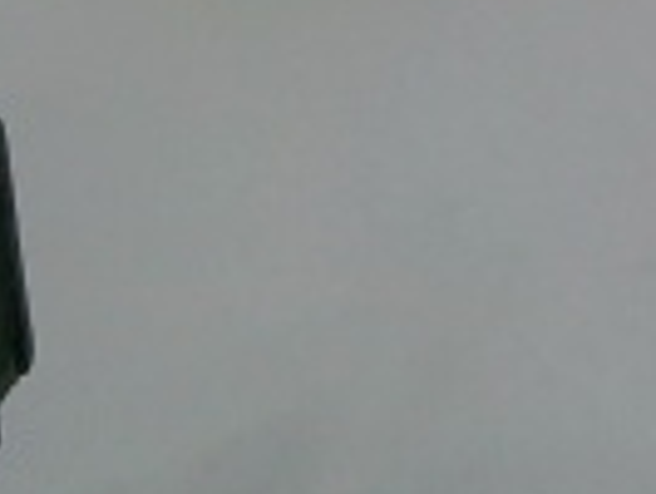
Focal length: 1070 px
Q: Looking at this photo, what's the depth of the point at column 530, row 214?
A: That's 8.7 inches.
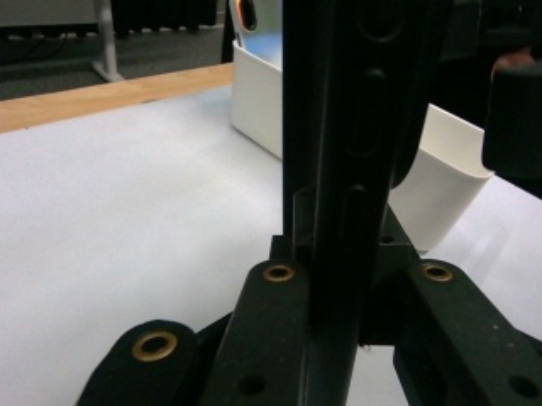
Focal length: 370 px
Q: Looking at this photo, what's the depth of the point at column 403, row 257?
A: That's 3.0 inches.
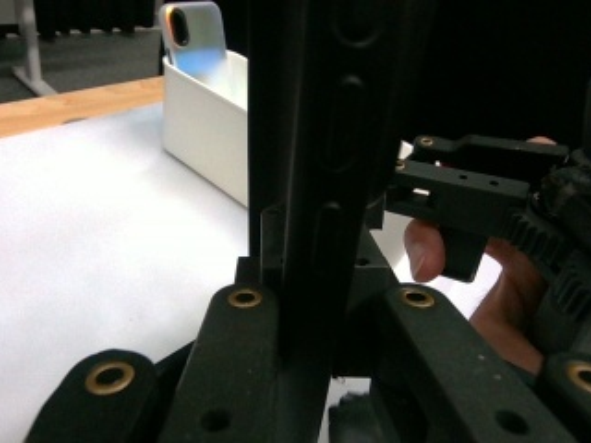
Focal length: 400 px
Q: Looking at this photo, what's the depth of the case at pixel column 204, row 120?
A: That's 13.9 inches.
